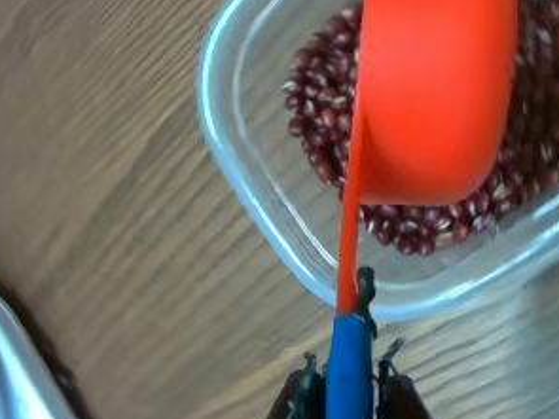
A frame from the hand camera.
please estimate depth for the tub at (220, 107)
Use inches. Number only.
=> 7.6
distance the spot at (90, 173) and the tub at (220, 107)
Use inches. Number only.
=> 5.8
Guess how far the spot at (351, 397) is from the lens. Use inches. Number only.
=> 3.0
